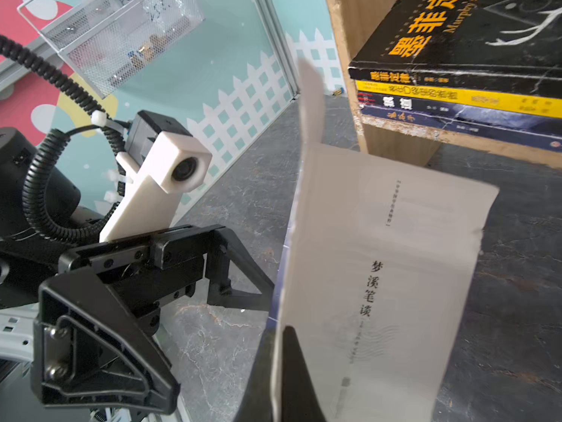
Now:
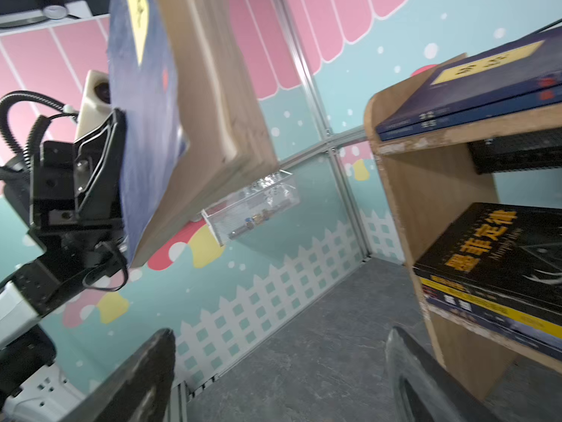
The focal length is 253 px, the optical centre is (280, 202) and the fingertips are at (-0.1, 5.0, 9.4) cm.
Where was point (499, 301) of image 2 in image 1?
[451, 83]
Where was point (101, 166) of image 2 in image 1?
out of view
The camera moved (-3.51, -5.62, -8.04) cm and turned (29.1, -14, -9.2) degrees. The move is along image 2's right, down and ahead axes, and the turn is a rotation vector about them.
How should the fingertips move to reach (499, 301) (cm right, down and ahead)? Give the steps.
Same point in image 1: (451, 83)
Lens distortion: small, but non-square pixels can throw off triangulation
Depth ~ 24.7 cm
Right of the camera ~ 21.5 cm
Down from the camera ~ 9.1 cm
From the fingertips = (right, down, depth) - fingertips = (21.5, 9.1, 24.7) - (-0.1, 5.0, 9.4) = (21.6, 4.1, 15.3) cm
Between the fingers? no
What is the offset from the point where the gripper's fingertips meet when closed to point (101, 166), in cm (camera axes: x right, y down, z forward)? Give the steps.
Same point in image 1: out of view, so can't triangulate
Depth ~ 18.1 cm
Right of the camera ~ -12.8 cm
Down from the camera ~ -2.4 cm
From the fingertips = (right, down, depth) - fingertips = (-12.8, -2.4, 18.1) - (-0.1, 5.0, 9.4) = (-12.7, -7.4, 8.7) cm
Between the fingers? no
